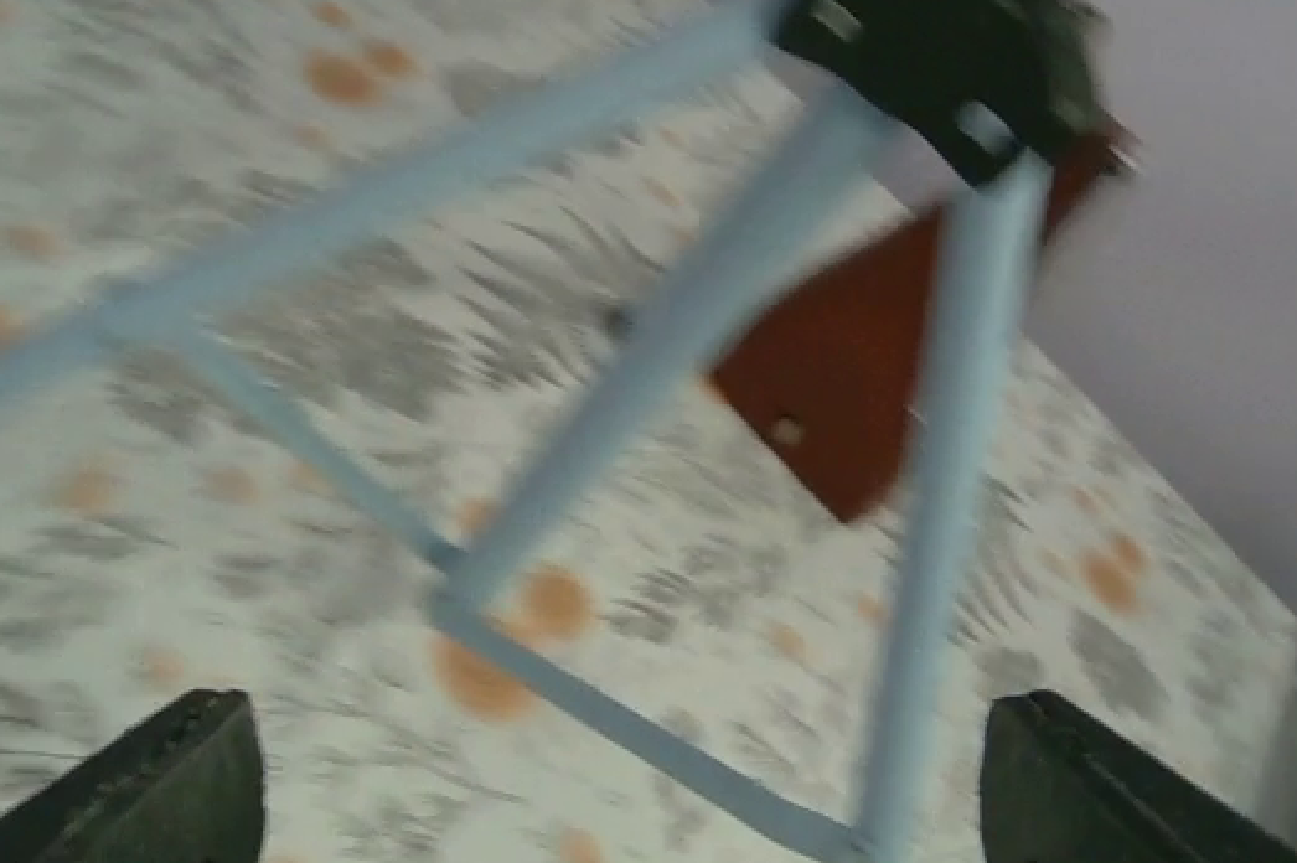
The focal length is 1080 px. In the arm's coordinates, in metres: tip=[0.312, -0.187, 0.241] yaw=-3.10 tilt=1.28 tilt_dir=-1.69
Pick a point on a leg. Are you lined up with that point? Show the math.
Leg: at (281, 246)
Spot straight below the gripper: below the image
Gap right in the image ≈ -0.040 m
Gap up in the image ≈ 0.141 m
Image right, in the arm's axes = (cos(yaw), sin(yaw)) = (cos(-3.10), sin(-3.10)) = (-0.999, -0.042)
Image up, in the arm's axes = (-sin(yaw), cos(yaw)) = (0.042, -0.999)
Move = gap right × image right + gap up × image up = -0.040 × (-0.999, -0.042) + 0.141 × (0.042, -0.999) = (0.046, -0.139) m
Goal = tip + move = (0.312, -0.187) + (0.046, -0.139) = (0.358, -0.326) m
Distance to move = √(0.046² + (-0.139)²) = 0.146 m
Lined up (within 0.02 m)? 0.146 ≥ 0.02, so no
